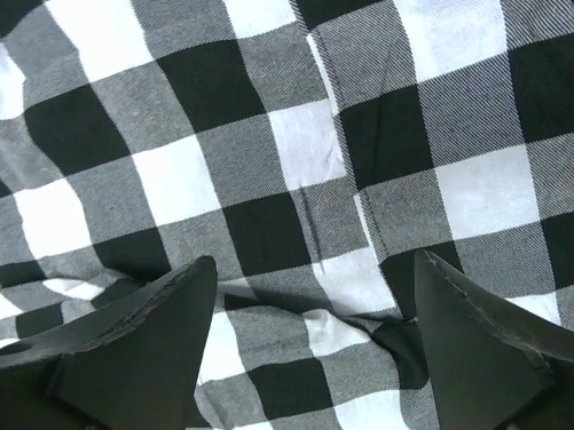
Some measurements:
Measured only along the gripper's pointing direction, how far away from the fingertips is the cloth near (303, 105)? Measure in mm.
88mm.
